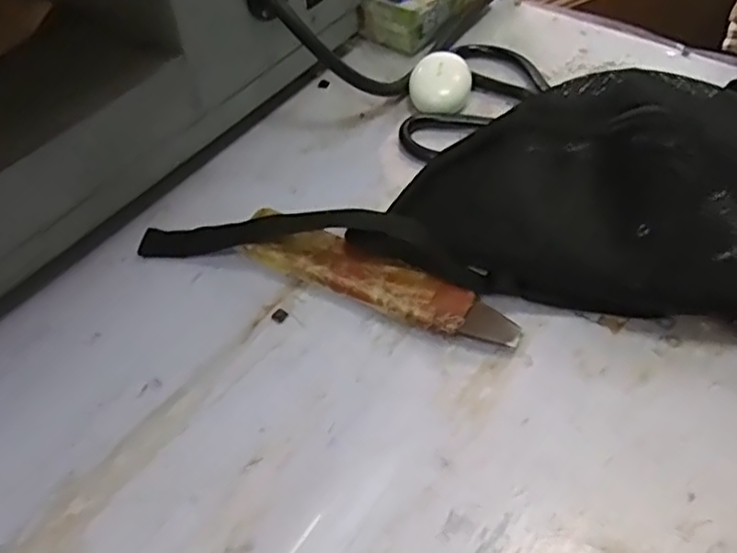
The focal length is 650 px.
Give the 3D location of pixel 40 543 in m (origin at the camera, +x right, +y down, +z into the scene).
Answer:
(-0.159, 0.130, 0.315)

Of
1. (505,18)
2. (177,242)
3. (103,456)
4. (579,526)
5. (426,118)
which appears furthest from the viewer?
(505,18)

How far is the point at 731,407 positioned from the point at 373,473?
0.614 ft

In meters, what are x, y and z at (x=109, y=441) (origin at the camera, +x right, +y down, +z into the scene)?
(-0.137, 0.088, 0.344)

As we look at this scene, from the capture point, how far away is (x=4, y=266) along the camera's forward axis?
0.405 meters

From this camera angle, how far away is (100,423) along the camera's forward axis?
0.352m

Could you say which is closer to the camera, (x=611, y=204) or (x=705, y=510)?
(x=705, y=510)

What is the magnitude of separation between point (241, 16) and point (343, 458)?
0.302m

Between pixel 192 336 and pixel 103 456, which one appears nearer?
pixel 103 456

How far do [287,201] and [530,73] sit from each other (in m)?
0.226

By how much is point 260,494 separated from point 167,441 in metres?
0.060

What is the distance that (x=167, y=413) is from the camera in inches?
13.84

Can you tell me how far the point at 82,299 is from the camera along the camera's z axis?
1.334ft

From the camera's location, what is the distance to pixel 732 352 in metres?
0.357

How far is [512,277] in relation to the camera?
0.379 meters

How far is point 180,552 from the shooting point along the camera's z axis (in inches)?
12.08

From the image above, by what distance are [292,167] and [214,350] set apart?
161 mm

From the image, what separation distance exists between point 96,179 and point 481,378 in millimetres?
283

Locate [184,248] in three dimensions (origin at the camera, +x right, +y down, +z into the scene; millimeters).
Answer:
(-121, -18, 426)

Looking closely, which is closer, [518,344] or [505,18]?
[518,344]

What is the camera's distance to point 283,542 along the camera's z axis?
1.005 feet

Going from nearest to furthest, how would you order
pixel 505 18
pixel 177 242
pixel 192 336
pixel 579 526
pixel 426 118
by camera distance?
pixel 579 526, pixel 192 336, pixel 177 242, pixel 426 118, pixel 505 18

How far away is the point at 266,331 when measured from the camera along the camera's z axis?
38.3 centimetres
